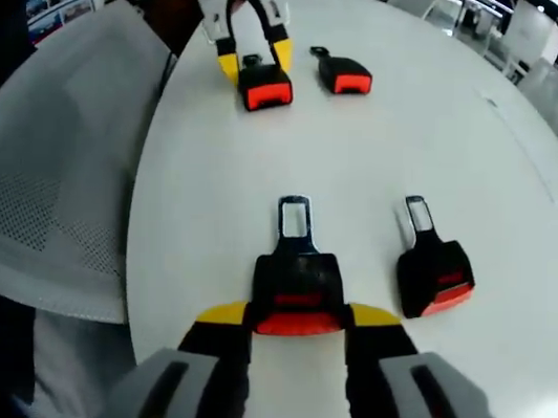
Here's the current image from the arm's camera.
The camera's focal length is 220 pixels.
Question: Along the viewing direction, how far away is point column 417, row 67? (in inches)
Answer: Close to 11.5 inches.

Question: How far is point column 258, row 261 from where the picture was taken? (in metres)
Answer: Its depth is about 0.130 metres.

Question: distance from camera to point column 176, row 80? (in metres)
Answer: Estimated at 0.268 metres.

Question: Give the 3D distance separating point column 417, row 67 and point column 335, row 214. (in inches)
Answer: Around 14.6 inches, point to point.

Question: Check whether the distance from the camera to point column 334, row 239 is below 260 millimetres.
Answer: Yes.

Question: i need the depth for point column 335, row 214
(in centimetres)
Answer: Around 15.6 centimetres.

